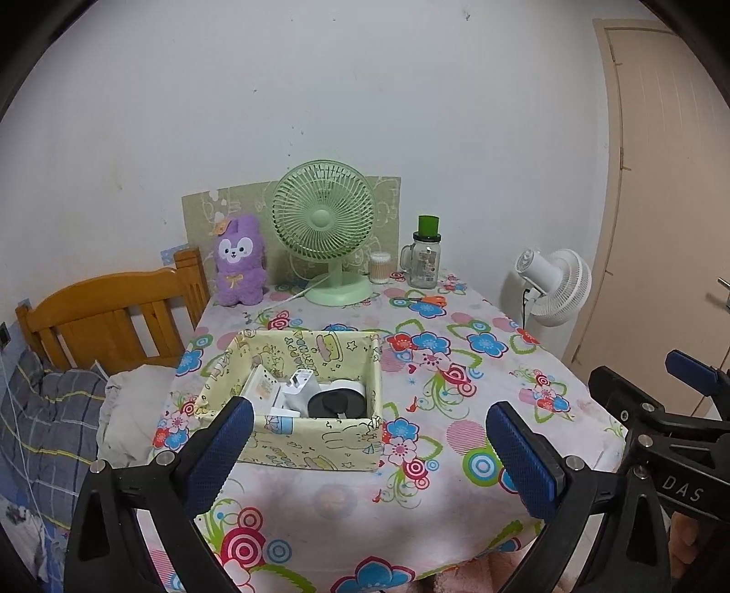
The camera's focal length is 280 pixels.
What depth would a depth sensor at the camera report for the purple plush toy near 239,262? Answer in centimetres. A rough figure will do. 60
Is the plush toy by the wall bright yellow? No, the plush toy is purple.
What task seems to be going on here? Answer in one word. Tidying
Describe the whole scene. A table with a colorful floral cloth stands against a white wall, holding a green fan, a purple plush toy, a glass jar with a green lid and a patterned box with several items in it. A wooden bed frame with bedding is on the left, and a white fan and a pale door are on the right. Dark gripper jaws with blue pads reach in from the bottom and right side.
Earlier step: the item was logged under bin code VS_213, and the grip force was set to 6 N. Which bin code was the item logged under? Bin code VS_213
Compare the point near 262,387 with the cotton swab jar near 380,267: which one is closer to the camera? point near 262,387
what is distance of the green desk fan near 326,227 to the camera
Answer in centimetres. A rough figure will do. 51
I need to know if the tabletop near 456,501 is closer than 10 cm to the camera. No
